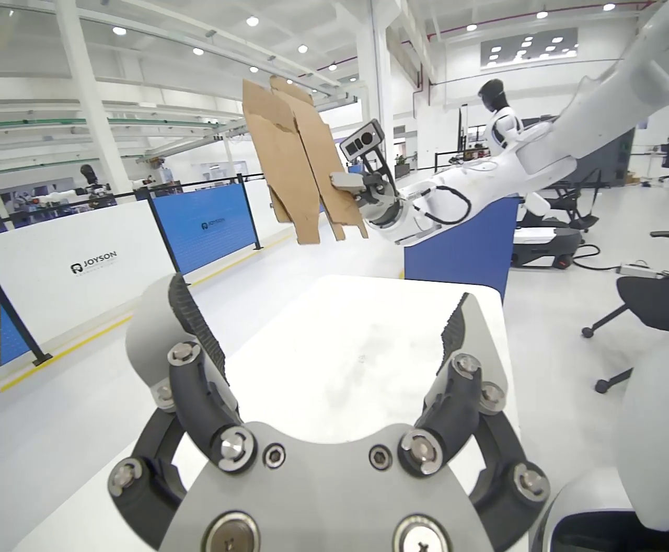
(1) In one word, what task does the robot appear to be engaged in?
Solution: Handling
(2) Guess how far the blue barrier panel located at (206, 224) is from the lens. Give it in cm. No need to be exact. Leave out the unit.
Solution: 327
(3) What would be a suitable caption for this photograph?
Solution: A white robotic arm holds up flattened brown cardboard beside a white table in a bright industrial hall.
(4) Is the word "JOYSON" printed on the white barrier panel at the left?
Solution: Yes, the word "JOYSON" is printed on the white barrier panel.
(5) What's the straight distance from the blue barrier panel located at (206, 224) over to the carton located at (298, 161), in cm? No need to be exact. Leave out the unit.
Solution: 343
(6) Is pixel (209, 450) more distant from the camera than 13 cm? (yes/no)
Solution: No.
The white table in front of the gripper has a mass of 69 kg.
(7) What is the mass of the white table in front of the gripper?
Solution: The white table has a mass of 69 kg.
